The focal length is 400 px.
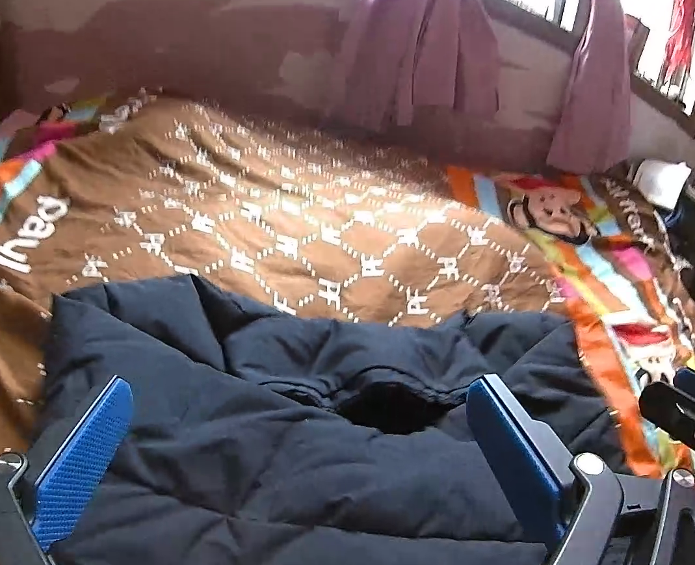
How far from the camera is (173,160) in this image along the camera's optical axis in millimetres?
604

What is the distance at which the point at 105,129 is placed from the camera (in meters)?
0.604

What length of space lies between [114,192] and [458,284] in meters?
0.508

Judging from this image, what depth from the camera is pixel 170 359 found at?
0.245m

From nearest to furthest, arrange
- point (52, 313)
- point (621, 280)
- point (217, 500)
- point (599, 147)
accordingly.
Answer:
point (217, 500) → point (52, 313) → point (621, 280) → point (599, 147)

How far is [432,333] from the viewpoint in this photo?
387 mm

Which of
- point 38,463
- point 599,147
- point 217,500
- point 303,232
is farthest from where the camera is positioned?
point 599,147

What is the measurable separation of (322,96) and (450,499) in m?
1.015

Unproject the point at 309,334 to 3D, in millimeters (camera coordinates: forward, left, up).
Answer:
(328, 31, -43)

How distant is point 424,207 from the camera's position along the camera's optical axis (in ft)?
1.975

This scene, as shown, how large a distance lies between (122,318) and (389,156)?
75.9 cm

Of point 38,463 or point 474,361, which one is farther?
point 474,361

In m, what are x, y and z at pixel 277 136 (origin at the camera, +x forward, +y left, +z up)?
(0.838, 0.152, 0.325)

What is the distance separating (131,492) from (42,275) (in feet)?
1.047

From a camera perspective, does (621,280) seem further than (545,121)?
No

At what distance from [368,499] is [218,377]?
0.124 metres

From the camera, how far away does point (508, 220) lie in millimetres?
898

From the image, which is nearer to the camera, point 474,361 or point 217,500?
point 217,500

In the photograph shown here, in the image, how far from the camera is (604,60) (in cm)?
94.0

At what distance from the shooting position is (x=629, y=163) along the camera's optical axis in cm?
120.4

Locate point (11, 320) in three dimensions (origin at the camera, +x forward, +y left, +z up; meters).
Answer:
(0.284, 0.323, -0.043)

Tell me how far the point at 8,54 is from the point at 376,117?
3.644 ft

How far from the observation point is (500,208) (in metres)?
0.915
